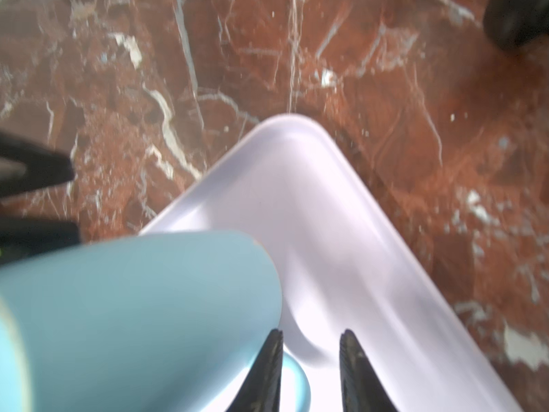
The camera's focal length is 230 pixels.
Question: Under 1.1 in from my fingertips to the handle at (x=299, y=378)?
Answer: No.

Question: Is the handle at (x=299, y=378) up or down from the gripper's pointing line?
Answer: Down.

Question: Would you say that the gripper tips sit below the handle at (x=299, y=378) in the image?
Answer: No.

